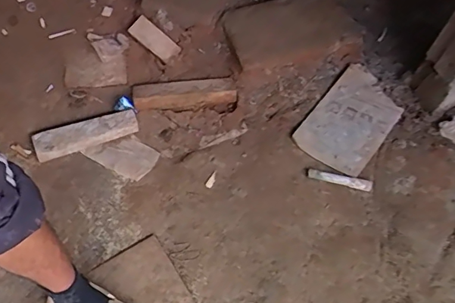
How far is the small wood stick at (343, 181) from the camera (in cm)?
99.3
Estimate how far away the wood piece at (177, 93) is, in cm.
110.7
